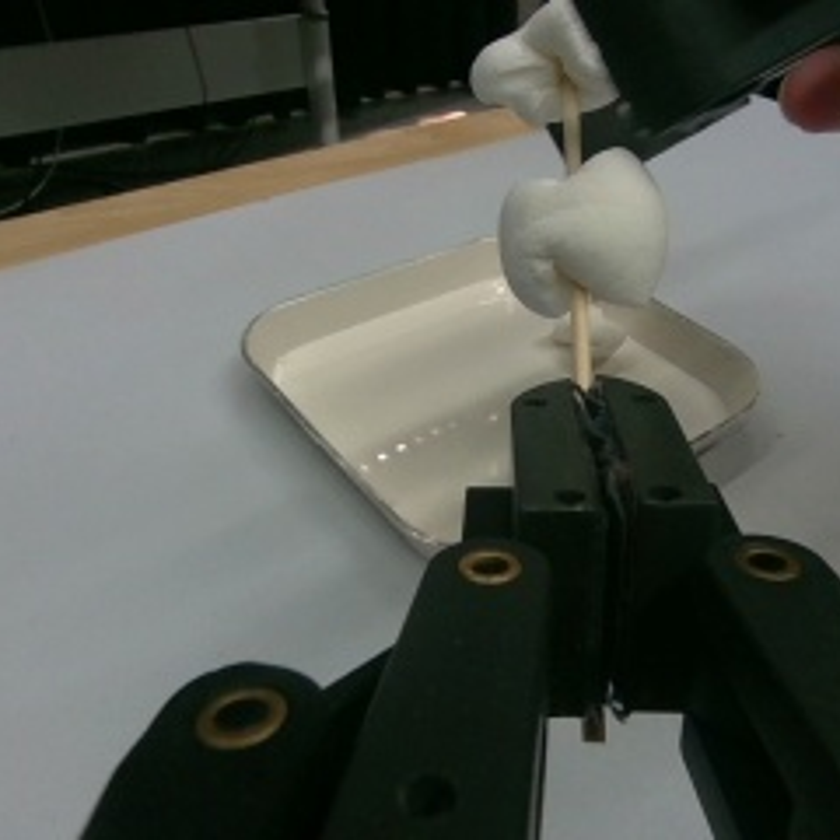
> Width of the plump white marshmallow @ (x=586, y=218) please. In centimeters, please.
~4 cm
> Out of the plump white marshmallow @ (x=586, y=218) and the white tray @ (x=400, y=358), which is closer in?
the plump white marshmallow
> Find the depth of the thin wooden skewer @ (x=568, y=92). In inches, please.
~6 in
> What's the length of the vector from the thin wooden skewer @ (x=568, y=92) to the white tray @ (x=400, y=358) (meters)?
~0.16 m
